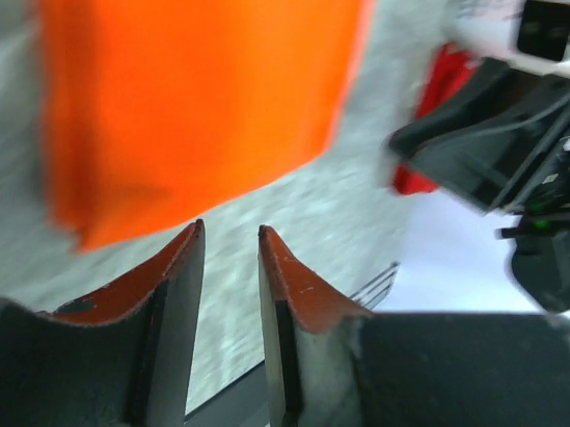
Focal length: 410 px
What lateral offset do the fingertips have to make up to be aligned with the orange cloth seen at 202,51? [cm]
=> 1.5 centimeters to the left
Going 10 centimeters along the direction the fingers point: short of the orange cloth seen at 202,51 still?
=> no
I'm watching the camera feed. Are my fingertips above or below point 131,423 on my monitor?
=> above
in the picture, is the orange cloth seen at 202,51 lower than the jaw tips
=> no
